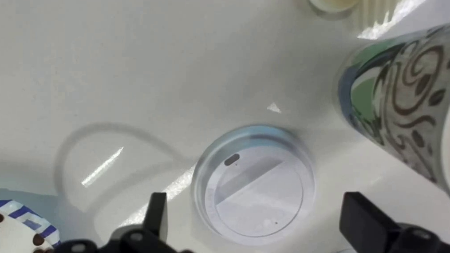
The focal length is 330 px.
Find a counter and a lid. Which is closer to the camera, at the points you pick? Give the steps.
Counter: at (157, 75), depth ≈ 21.2 cm
Lid: at (255, 188), depth ≈ 24.1 cm
Comparison: 21.2 < 24.1
Closer to the camera: counter
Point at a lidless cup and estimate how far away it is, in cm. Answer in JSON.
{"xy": [411, 102], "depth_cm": 13.3}
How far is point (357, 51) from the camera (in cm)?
21.2
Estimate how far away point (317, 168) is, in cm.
23.8
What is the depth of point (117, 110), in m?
0.218
